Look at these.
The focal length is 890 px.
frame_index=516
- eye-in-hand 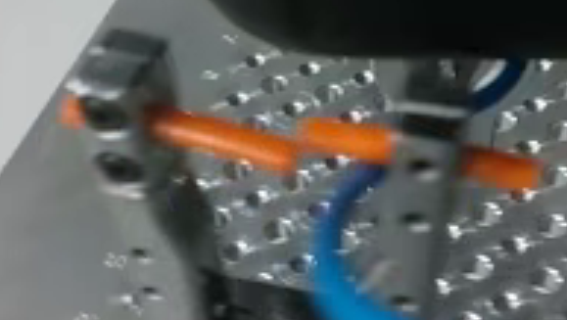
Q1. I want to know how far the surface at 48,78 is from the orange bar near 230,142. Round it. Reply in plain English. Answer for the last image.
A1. distance from the surface at 48,78 to the orange bar near 230,142 is roughly 51 inches

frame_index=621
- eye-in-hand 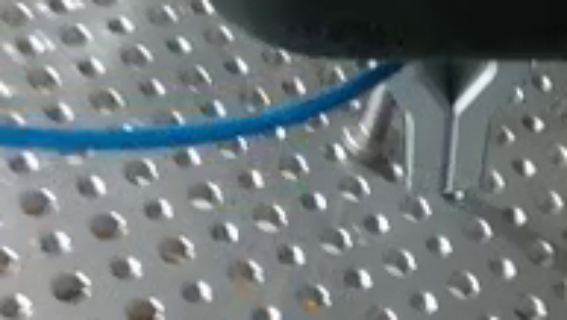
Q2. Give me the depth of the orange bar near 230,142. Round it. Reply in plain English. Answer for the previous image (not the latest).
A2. The z-distance from the camera to the orange bar near 230,142 is 3 inches.

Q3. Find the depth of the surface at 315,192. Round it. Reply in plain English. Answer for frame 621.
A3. Judging by eye, the surface at 315,192 is 11 inches from the camera.

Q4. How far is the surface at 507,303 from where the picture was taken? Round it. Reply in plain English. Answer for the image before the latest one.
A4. The surface at 507,303 has a depth from the camera of 10 inches.

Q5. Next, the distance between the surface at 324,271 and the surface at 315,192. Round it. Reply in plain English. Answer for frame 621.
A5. The actual distance between the surface at 324,271 and the surface at 315,192 is close to 1 inch.

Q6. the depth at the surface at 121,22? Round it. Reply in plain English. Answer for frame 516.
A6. The depth of the surface at 121,22 is 13 inches.

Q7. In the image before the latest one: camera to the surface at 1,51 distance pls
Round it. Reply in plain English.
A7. Looking through the camera, the surface at 1,51 is about 54 inches away.

